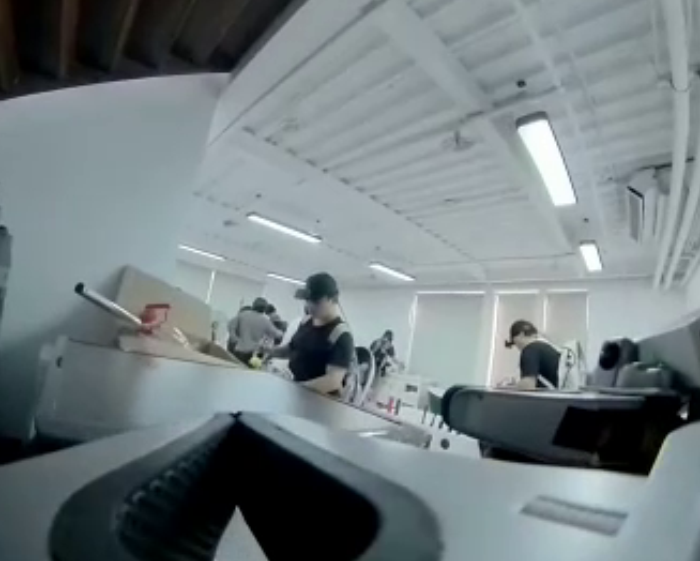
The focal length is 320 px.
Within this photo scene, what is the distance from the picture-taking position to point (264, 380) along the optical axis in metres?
0.788

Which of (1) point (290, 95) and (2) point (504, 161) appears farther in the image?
(2) point (504, 161)

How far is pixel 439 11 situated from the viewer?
151.8cm

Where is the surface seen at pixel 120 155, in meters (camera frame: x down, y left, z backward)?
(-0.674, 1.163, -1.329)

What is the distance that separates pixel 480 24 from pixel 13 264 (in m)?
2.761

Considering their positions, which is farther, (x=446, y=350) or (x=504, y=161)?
(x=446, y=350)

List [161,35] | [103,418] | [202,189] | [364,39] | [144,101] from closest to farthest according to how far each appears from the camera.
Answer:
[103,418]
[161,35]
[144,101]
[364,39]
[202,189]

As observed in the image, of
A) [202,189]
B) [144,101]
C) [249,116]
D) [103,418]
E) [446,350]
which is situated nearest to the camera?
[103,418]

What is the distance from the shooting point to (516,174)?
2797 millimetres

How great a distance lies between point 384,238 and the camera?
519.1cm

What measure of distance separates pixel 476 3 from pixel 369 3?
66.1cm

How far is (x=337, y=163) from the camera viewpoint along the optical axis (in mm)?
3273

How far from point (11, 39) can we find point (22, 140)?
494 mm

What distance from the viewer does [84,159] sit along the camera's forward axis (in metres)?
1.177

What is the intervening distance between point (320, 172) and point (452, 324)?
160.57 inches

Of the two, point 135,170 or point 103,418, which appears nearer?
point 103,418

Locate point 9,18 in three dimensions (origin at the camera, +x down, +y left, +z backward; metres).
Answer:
(-1.008, 1.156, -0.525)

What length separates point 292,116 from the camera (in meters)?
2.487

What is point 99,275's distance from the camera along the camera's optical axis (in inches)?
51.26

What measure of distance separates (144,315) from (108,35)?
1309 millimetres

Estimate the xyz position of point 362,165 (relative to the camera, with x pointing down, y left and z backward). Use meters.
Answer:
(-1.166, -0.168, -3.301)

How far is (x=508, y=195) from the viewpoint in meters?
3.609

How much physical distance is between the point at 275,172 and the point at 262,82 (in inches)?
58.34
